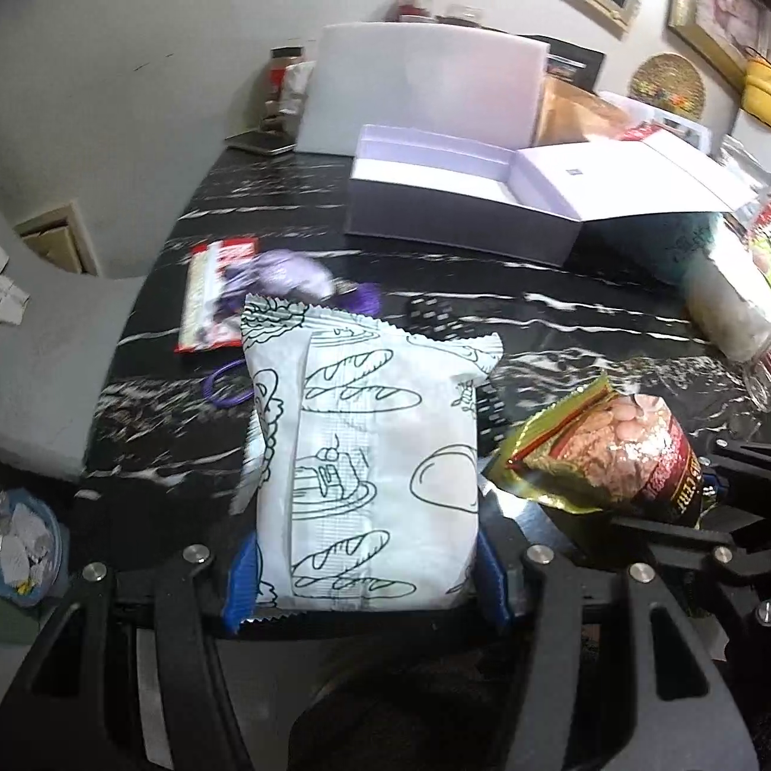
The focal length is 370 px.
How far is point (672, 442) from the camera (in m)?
0.10
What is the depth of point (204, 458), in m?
0.19
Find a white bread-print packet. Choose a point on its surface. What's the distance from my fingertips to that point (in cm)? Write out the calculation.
Where the fingertips would meet: pixel (367, 478), depth ≈ 13.1 cm
White bread-print packet: pixel (368, 451), depth ≈ 9.1 cm
Ahead = object depth - fingertip depth = 9.1 - 13.1 = -4.0 cm
Right of the fingertips ≈ 0.0 cm
Down from the fingertips ≈ -1.8 cm
Distance = sqrt(ahead^2 + right^2 + down^2) = sqrt((-4.0)^2 + 0.0^2 + (-1.8)^2) = 4.4 cm
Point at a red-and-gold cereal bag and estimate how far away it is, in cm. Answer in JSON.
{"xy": [611, 456], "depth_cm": 10.0}
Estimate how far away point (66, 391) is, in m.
0.50
